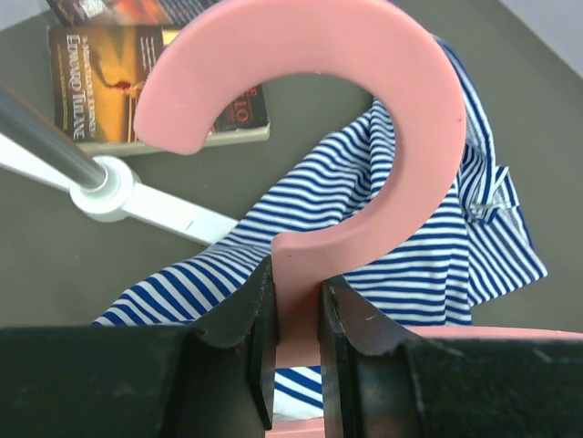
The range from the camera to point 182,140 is 0.082 m.
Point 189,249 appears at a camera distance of 0.340 m.
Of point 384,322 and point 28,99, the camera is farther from point 28,99.
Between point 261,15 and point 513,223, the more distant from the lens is point 513,223.
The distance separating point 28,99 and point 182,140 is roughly 0.394 m.
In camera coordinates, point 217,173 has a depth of 0.364 m.
